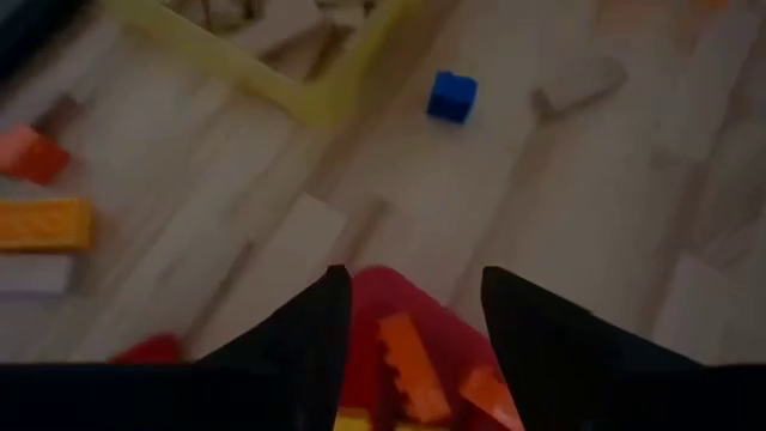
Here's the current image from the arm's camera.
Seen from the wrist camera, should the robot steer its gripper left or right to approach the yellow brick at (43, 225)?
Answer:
left
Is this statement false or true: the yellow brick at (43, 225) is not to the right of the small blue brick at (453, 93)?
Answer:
true
